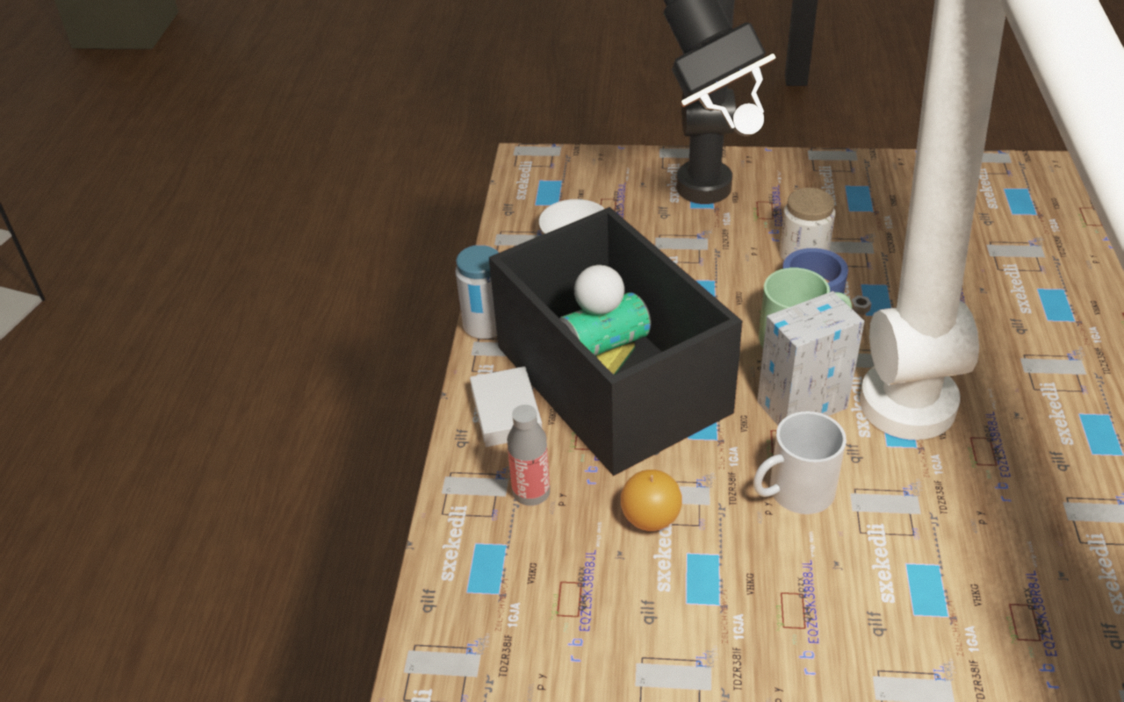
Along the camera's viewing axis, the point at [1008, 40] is 11.5 feet out.
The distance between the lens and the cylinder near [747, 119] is 4.8 feet.
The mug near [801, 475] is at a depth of 4.5 feet.
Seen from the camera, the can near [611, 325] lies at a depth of 5.1 feet.
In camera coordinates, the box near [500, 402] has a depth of 5.1 feet.
